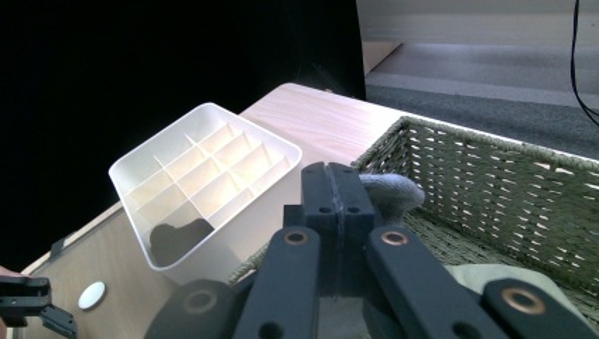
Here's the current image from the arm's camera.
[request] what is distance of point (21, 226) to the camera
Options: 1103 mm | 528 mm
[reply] 1103 mm
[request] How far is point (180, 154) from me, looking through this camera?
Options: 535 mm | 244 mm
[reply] 535 mm
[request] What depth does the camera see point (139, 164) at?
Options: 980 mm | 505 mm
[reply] 505 mm
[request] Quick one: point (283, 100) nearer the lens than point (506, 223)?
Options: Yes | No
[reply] No
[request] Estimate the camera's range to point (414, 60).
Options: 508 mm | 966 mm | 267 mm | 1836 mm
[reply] 1836 mm
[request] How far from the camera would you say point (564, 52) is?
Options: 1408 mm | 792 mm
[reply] 1408 mm
